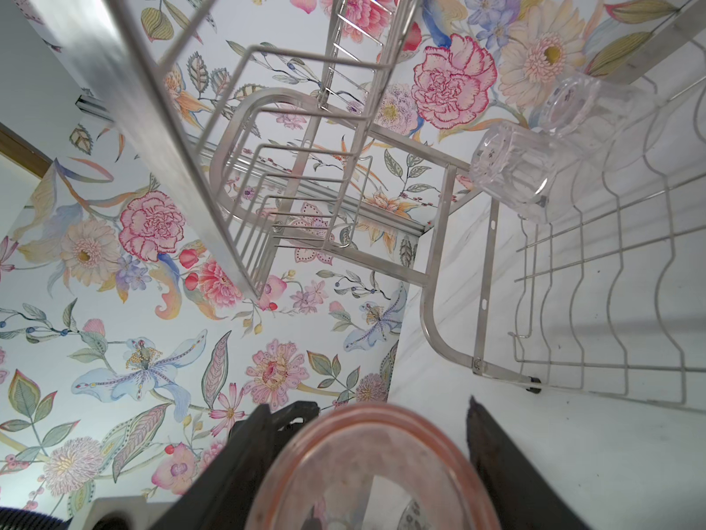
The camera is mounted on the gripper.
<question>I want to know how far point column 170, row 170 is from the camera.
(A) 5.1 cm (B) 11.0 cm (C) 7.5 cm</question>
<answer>C</answer>
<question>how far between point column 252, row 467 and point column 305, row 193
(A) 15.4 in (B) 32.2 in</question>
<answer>B</answer>
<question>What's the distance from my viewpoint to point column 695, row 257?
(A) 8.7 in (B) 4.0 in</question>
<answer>A</answer>
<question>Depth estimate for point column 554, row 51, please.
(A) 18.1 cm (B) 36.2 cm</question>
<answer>B</answer>
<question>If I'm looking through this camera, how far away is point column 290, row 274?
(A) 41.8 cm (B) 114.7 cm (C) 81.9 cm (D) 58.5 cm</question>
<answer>C</answer>
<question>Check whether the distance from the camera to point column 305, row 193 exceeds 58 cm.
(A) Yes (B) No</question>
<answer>A</answer>
